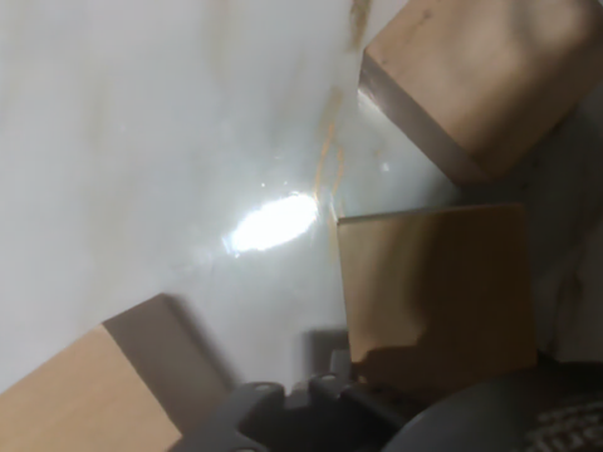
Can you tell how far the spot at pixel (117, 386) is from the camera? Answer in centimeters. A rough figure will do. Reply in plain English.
From the viewpoint of this photo, the spot at pixel (117, 386) is 18 cm away.

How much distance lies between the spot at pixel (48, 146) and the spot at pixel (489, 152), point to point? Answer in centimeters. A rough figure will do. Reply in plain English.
The estimated distance from the spot at pixel (489, 152) to the spot at pixel (48, 146) is 18 cm.

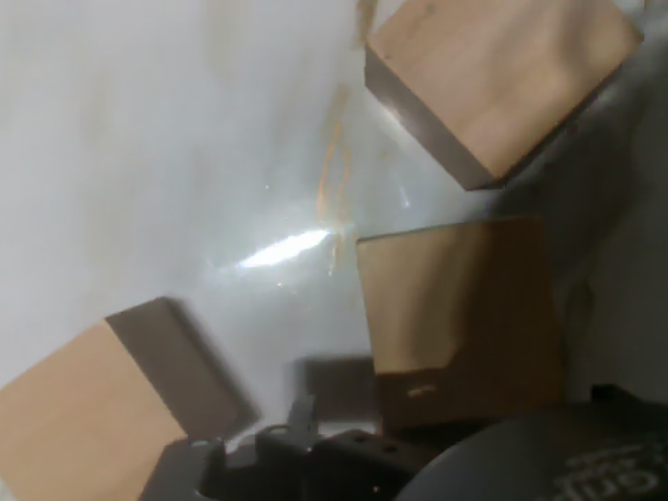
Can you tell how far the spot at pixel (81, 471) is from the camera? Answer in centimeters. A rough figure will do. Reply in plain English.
From the viewpoint of this photo, the spot at pixel (81, 471) is 21 cm away.

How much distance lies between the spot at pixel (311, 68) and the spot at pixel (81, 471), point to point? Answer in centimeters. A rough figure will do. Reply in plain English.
The estimated distance from the spot at pixel (81, 471) to the spot at pixel (311, 68) is 17 cm.

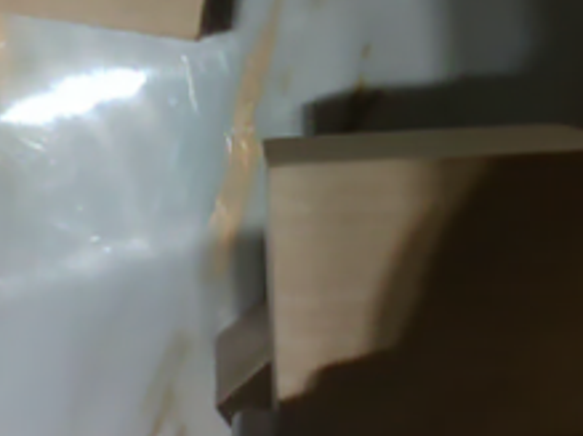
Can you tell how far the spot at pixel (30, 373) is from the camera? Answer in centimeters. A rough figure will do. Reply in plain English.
From the viewpoint of this photo, the spot at pixel (30, 373) is 31 cm away.

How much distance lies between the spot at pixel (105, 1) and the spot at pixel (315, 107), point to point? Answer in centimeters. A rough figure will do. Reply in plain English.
The estimated distance from the spot at pixel (315, 107) to the spot at pixel (105, 1) is 7 cm.

